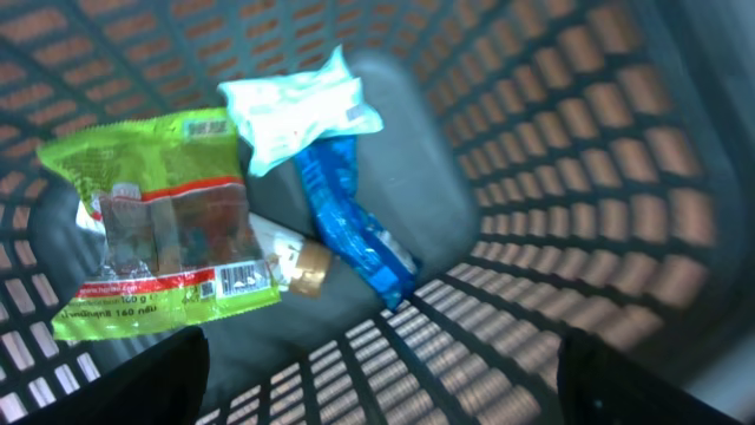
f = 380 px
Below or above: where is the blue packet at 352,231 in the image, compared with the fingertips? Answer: Above
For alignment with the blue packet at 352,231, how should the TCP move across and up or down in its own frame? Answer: Left: 0.9 in / down: 3.3 in
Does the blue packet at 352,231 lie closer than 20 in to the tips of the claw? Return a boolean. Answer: True
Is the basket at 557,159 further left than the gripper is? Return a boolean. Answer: False
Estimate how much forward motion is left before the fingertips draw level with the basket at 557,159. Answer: 7.2 in
